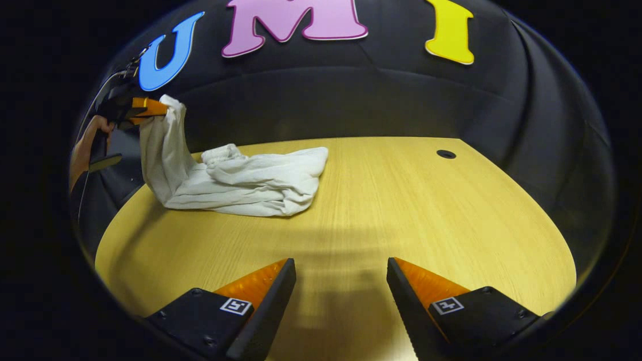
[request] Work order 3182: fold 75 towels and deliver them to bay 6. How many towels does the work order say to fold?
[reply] 75 towels
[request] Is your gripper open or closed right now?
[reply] It is open.
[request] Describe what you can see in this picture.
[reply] A white cloth lies on a light wooden table, with one end held up by another gripper on the left, and colourful letters are fixed to a dark backdrop behind it.
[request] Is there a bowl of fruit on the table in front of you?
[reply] No, there is no bowl of fruit on the table.
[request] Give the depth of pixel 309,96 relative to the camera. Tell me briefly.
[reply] 0.437 metres.
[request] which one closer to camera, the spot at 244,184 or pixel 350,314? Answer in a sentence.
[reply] Pixel 350,314 is closer.
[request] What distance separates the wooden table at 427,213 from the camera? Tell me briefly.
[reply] Somewhere near 0.240 metres.
